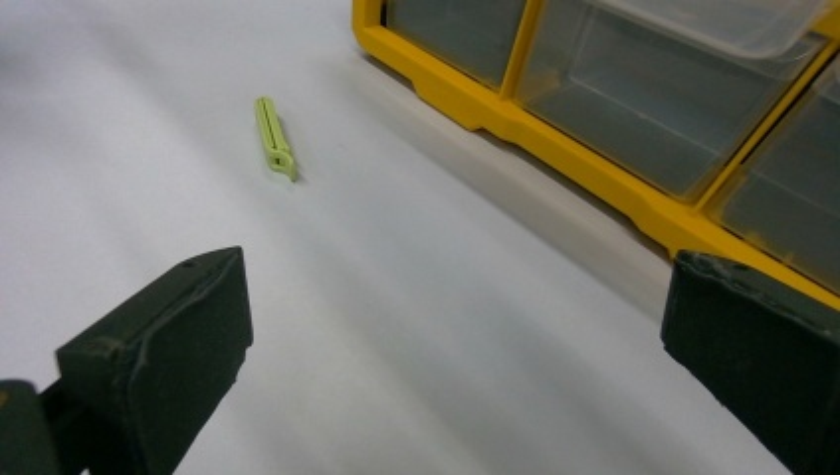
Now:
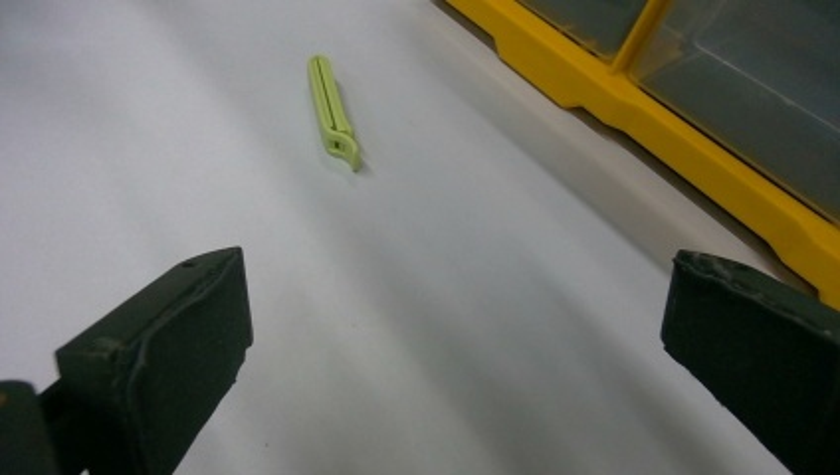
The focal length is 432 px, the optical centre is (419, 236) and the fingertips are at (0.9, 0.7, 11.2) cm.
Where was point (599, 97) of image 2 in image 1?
[494, 119]
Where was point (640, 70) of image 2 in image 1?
[523, 96]
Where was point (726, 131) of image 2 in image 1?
[590, 136]
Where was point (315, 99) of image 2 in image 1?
[260, 129]
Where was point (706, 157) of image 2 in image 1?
[577, 156]
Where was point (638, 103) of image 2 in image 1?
[522, 120]
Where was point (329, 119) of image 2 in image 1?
[271, 141]
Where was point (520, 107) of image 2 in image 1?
[434, 132]
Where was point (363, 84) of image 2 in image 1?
[302, 118]
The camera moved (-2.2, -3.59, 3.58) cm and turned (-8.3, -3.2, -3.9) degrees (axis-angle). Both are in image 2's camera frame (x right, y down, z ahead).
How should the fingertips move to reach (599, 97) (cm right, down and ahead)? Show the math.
Match in image 1: (494, 119)
Lens distortion: small
With the camera's turn undone = (494, 119) rotated by (8.3, 3.2, 3.9) degrees = (534, 53)
Disparity in x = 534 - 599 = -65 px
Pixels from centre = 534 - 419 = 115 px
Depth = (focal length * move right - pixels from centre * move ahead) / disparity = (432 * (-2.2) - 115 * 3.58) / (-65) = (-950.4 - 411.7) / (-65) = -1362.1 / (-65) = 21.0 cm
Right of the camera = (x - centre x) * depth / focal length = (599 - 419) * 21.0 / 432 = 8.8 cm
Down from the camera = (y - centre y) * depth / focal length = (97 - 236) * 21.0 / 432 = -6.8 cm
Offset = (right, down, depth) - fingertips = (8.8, -6.8, 21.0) - (0.9, 0.7, 11.2) = (7.9, -7.5, 9.8) cm
Between the fingers? no
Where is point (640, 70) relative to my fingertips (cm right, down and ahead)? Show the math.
Match in image 1: (523, 96)
Lens distortion: small
With the camera's turn undone = (523, 96) rotated by (8.3, 3.2, 3.9) degrees = (568, 29)
Disparity in x = 568 - 640 = -72 px
Pixels from centre = 568 - 419 = 149 px
Depth = (focal length * move right - pixels from centre * move ahead) / disparity = (432 * (-2.2) - 149 * 3.58) / (-72) = (-950.4 - 533.42) / (-72) = -1483.82 / (-72) = 20.6 cm
Right of the camera: about 10.7 cm
Down from the camera: about -8.0 cm
Offset = (right, down, depth) - fingertips = (10.7, -8.0, 20.6) - (0.9, 0.7, 11.2) = (9.8, -8.7, 9.4) cm
Between the fingers? no
